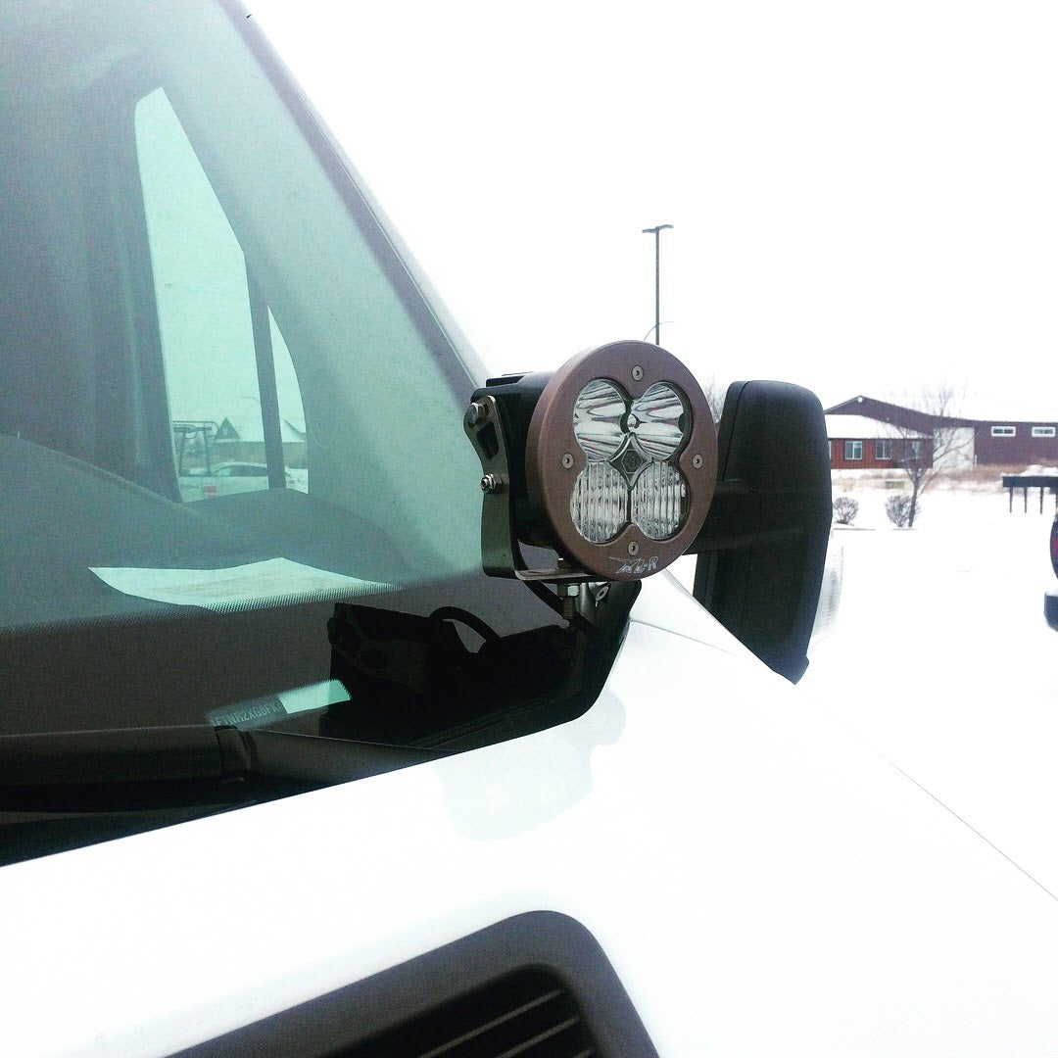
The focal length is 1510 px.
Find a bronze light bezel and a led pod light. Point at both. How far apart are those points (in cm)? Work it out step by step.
Bronze light bezel: at (565, 468), depth ≈ 73.3 cm
Led pod light: at (596, 464), depth ≈ 75.0 cm
Offset in the image plane ≈ 1.6 cm
Depth offset = 75.0 − 73.3 = 1.7 cm
Distance = √(offset in the image plane² + depth offset²) = √(1.6² + 1.7²) = 2.3 cm
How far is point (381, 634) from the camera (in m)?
0.848
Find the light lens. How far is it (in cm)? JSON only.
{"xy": [629, 461], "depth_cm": 76.0}
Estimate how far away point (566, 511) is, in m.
0.736
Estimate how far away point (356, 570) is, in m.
0.873
